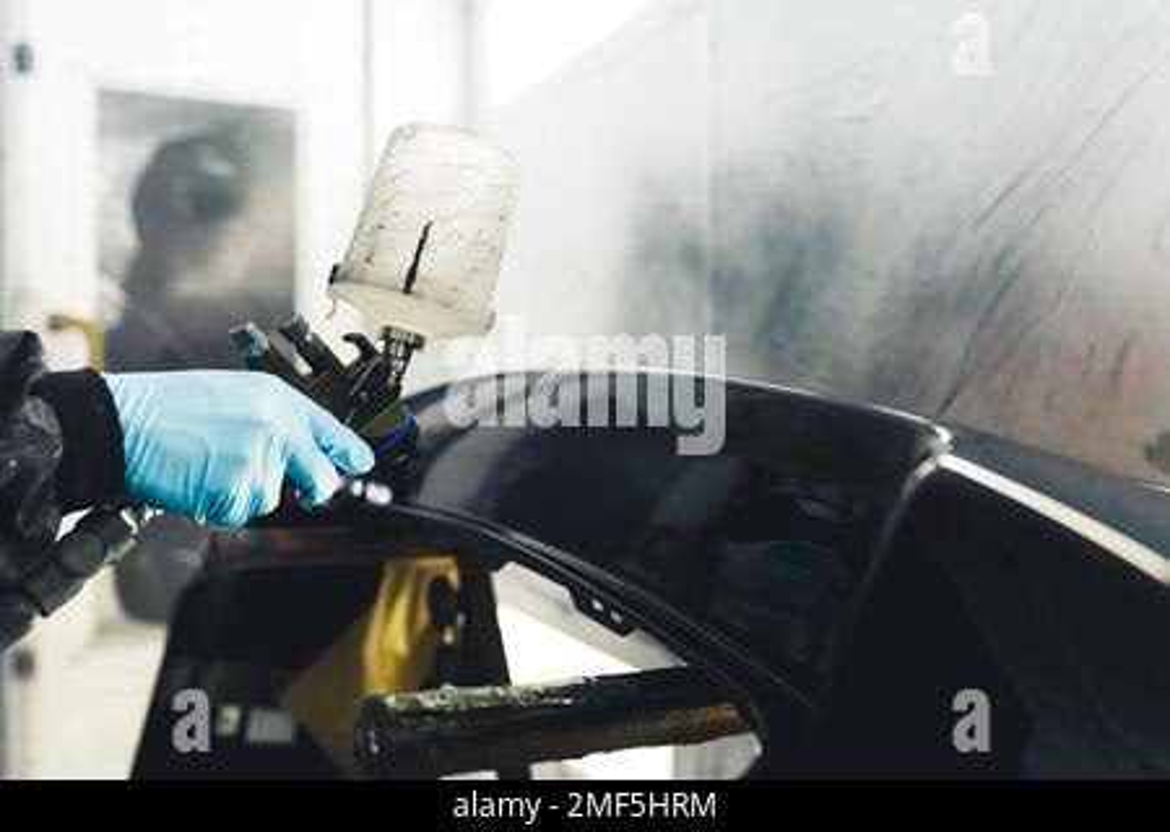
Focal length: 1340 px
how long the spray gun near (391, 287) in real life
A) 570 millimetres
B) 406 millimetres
B
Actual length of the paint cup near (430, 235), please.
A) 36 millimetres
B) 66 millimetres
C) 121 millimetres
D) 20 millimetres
C
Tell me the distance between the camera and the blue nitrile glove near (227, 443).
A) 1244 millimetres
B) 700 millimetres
B
